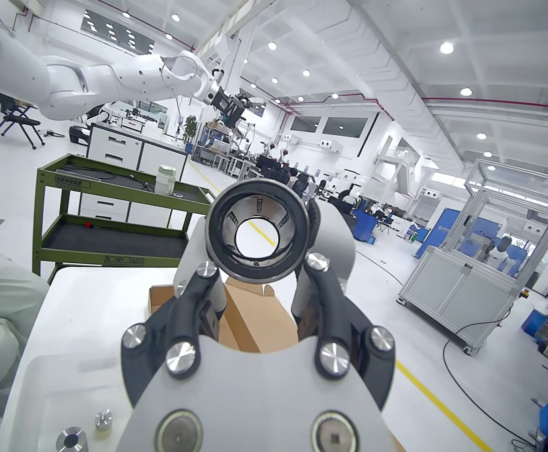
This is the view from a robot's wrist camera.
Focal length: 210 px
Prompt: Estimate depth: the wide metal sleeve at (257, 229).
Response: 322 cm.

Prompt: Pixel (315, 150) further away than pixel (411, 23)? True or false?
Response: True.

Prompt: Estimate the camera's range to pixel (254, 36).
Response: 497 cm.

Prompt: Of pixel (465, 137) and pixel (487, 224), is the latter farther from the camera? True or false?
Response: False.

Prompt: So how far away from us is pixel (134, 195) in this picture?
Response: 81 cm.

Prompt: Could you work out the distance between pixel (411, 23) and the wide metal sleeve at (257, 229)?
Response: 413 cm.

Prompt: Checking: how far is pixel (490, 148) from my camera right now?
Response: 509 cm.

